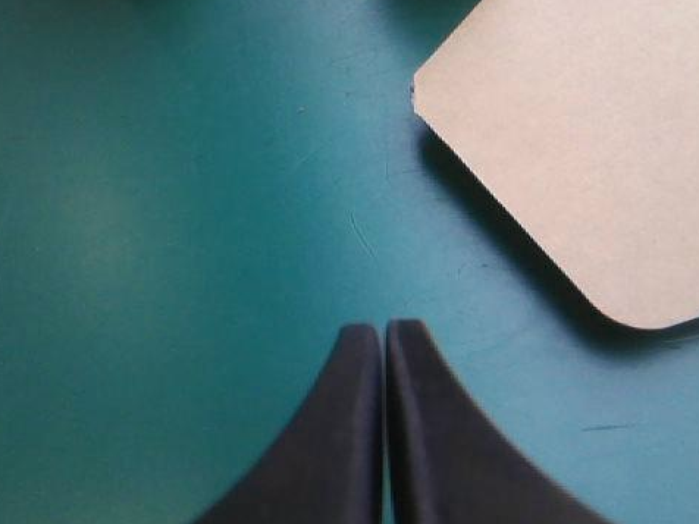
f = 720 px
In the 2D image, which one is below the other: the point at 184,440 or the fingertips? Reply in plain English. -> In the 2D image, the point at 184,440 is below the fingertips.
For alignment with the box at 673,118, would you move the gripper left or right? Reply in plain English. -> Right, as far as I can tell.
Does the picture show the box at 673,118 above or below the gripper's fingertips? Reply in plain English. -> The box at 673,118 appears above the gripper's fingertips in the picture.
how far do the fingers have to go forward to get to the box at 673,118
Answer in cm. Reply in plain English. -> Around 15.2 centimetres forward.
